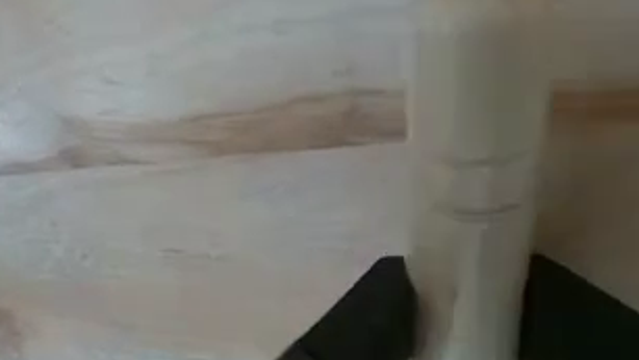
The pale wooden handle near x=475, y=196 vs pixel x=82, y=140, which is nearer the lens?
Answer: pale wooden handle near x=475, y=196
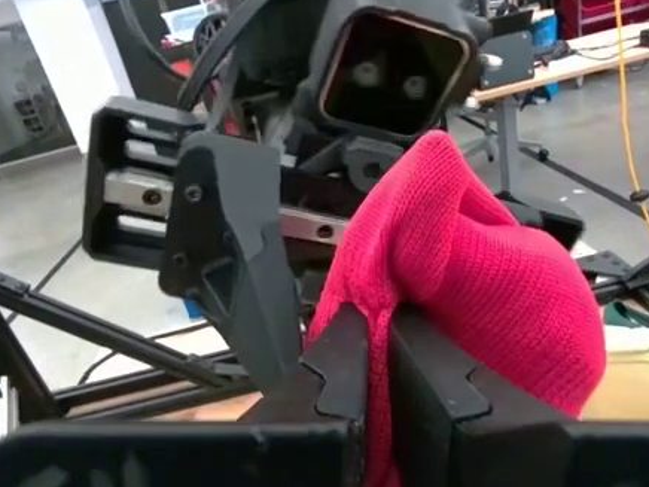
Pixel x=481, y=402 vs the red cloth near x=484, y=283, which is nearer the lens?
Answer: pixel x=481, y=402
